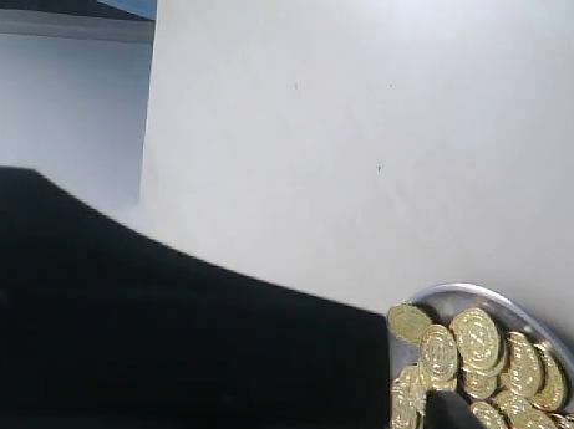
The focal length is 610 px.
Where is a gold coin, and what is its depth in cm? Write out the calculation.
Location: (407, 320)
Edge pixels: (389, 310), (423, 333)
Size in pixels = √((423 - 389)² + (333 - 310)²) = 41 px
Real size ≈ 2.7 cm
Depth = focal length · real size / size in pixels = 610 · 2.7 / 41 = 40.2 cm
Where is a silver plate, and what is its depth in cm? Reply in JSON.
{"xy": [446, 299], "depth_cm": 36.7}
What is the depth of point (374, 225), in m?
0.442
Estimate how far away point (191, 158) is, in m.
0.790
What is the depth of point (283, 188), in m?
0.567
